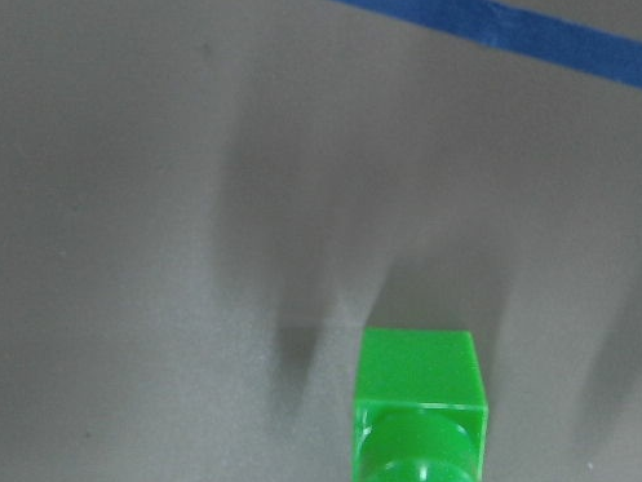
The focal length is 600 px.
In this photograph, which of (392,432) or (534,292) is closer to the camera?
(392,432)

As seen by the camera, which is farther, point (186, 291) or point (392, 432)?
point (186, 291)

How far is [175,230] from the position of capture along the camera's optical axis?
0.570 feet

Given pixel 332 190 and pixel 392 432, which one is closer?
pixel 392 432

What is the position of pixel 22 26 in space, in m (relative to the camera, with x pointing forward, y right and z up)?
(0.159, -0.078, 0.056)

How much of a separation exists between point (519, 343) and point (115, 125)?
13.0cm

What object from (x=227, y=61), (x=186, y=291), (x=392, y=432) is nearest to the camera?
(x=392, y=432)

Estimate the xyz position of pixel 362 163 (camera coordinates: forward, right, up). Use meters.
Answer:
(0.161, 0.011, 0.021)

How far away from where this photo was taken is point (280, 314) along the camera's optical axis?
0.586 feet

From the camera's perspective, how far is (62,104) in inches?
6.50

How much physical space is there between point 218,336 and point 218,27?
8.9 cm

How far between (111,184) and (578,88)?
12.8 centimetres

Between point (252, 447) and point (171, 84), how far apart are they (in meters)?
0.116

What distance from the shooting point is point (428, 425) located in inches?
5.35

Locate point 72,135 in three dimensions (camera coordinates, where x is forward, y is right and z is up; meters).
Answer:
(0.167, -0.068, 0.029)

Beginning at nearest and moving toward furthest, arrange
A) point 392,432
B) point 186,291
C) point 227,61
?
point 392,432 < point 227,61 < point 186,291

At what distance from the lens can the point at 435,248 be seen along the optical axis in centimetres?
16.7

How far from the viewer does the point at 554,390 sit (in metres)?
0.177

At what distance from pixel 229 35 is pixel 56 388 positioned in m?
0.125

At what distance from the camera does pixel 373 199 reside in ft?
0.538

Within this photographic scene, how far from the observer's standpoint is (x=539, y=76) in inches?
5.84

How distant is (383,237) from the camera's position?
16.7cm
